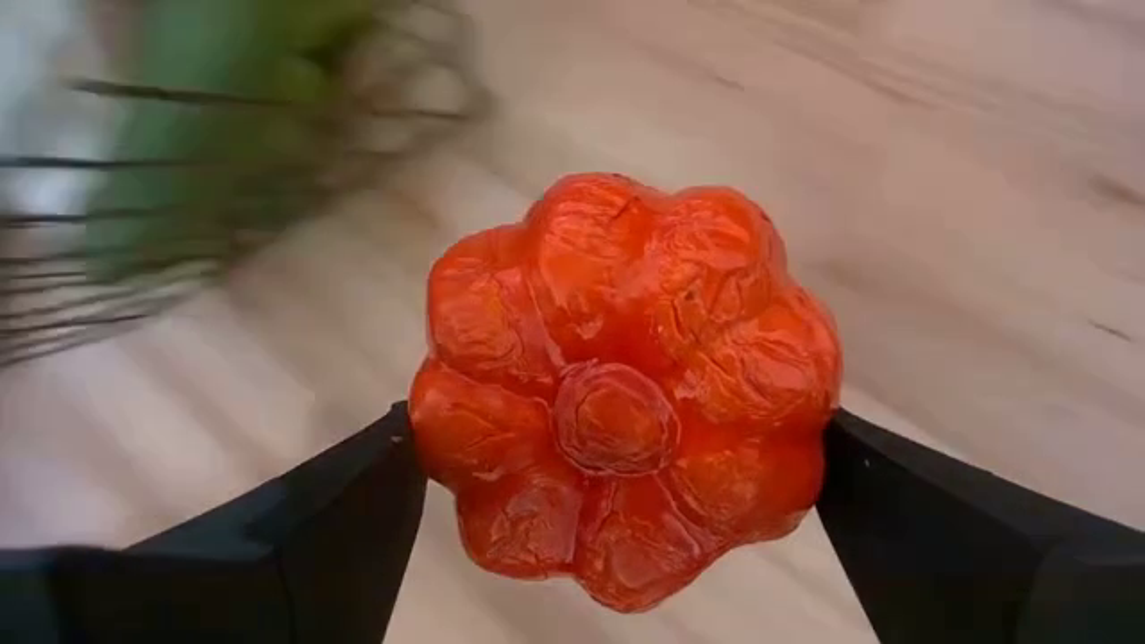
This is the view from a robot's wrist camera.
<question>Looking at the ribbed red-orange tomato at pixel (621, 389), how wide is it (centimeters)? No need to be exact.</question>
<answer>6</answer>
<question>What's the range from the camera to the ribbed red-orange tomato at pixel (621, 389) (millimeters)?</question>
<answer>86</answer>
